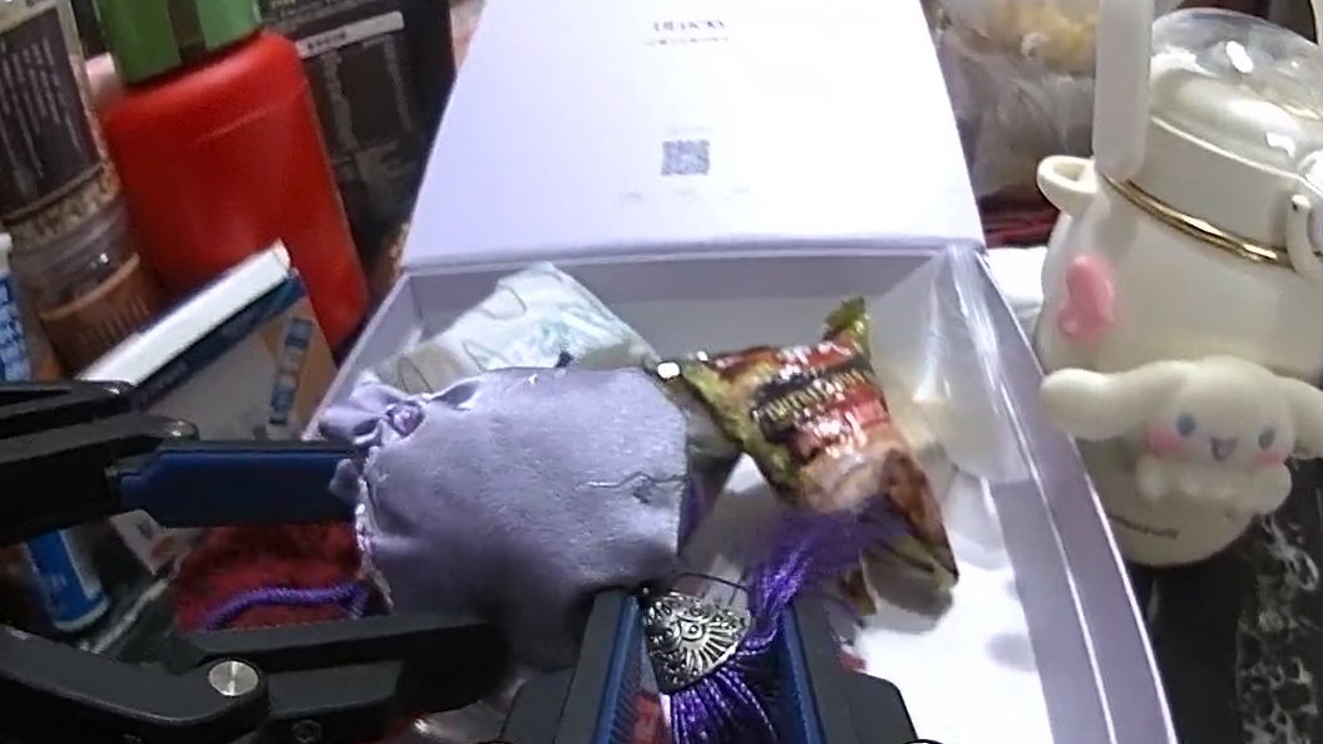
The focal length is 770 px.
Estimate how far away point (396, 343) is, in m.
0.271
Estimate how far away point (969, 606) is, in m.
0.217
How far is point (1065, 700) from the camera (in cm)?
17.8
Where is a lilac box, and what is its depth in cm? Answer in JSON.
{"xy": [697, 104], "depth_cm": 30.4}
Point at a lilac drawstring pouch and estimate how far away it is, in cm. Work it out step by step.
Location: (509, 494)
Opposite edges: (503, 369), (510, 645)
Span in pixels = √((510 − 503)² + (645 − 369)²) = 276 px
Real span ≈ 4.6 cm
Distance = focal length × real span / span in pixels = 770 × 4.6 / 276 = 12.8 cm
